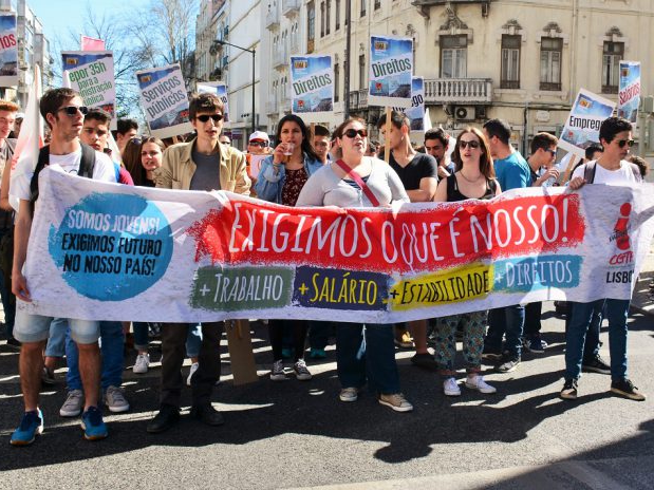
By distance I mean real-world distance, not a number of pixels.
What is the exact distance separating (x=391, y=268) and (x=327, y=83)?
695 centimetres

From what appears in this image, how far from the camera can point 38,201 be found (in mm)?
4723

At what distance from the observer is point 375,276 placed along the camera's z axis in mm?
5542

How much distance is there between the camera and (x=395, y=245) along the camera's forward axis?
5619mm

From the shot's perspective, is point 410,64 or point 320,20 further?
point 320,20

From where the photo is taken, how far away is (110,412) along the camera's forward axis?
5520 mm

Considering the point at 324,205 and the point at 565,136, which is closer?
the point at 324,205

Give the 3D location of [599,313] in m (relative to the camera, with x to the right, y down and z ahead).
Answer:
(2.24, 0.56, 6.73)

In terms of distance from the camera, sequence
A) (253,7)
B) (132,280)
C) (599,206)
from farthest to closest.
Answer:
(253,7)
(599,206)
(132,280)

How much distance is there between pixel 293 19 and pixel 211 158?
1891 inches

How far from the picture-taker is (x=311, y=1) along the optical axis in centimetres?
4724

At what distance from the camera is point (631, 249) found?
243 inches

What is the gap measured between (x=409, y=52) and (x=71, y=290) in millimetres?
6322

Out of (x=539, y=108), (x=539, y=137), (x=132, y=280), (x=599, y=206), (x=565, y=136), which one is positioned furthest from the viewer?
(x=539, y=108)

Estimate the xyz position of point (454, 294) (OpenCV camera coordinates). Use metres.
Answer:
(0.91, 0.35, 5.77)

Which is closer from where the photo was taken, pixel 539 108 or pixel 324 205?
pixel 324 205

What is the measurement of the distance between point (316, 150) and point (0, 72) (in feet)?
10.0

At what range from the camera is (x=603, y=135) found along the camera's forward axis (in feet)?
20.7

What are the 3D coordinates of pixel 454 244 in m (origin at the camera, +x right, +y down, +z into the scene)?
(0.91, 0.00, 5.78)

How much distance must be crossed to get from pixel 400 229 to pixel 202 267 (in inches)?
56.1

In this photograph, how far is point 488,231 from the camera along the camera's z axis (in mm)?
5886

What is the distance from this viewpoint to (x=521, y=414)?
563 cm

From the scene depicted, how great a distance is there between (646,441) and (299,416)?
220 centimetres
